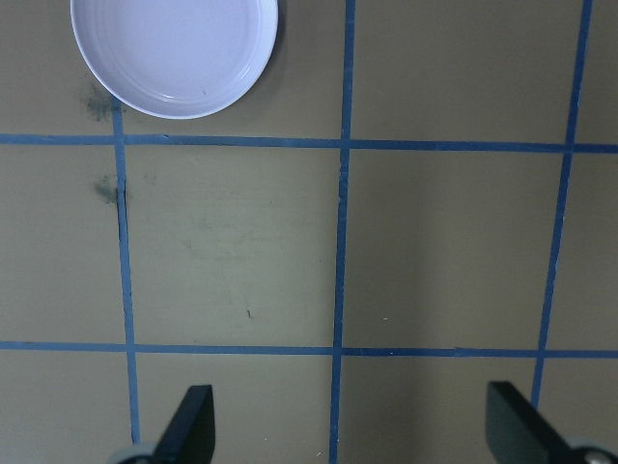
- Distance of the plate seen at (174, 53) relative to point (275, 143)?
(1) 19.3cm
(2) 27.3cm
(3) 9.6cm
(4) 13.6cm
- 4
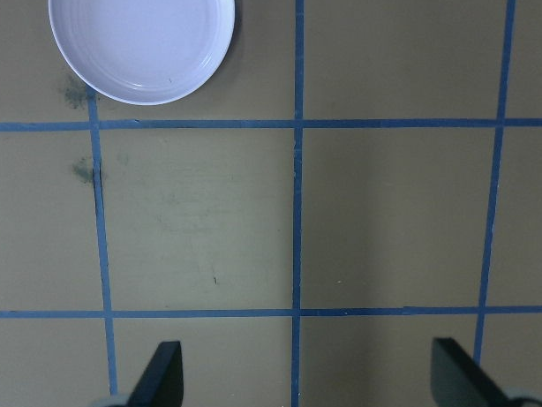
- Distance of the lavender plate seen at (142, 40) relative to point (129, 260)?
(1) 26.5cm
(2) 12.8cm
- 1
